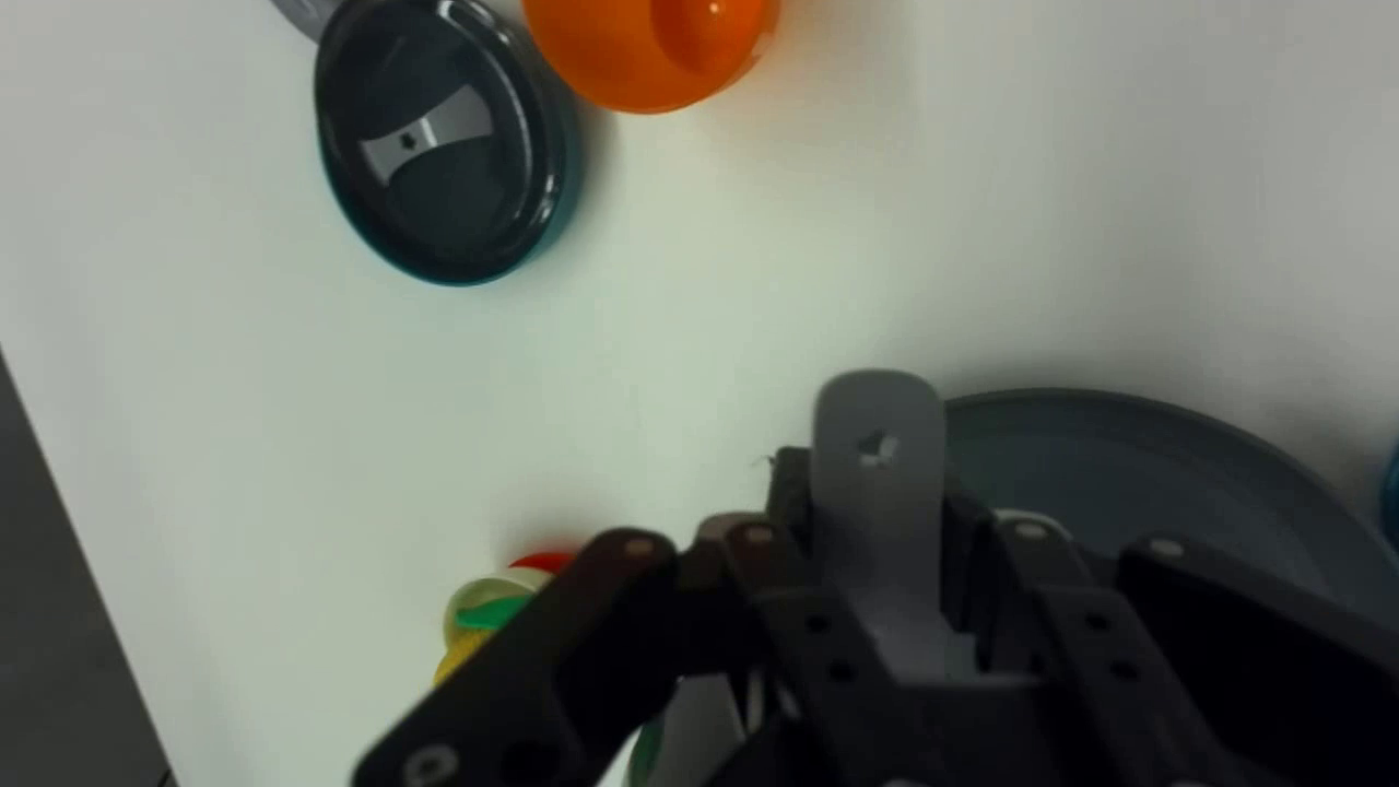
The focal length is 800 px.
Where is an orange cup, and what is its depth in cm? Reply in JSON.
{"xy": [643, 56], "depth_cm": 30.4}
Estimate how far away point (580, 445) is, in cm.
38.1
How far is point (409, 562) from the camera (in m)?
0.435
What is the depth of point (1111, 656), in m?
0.093
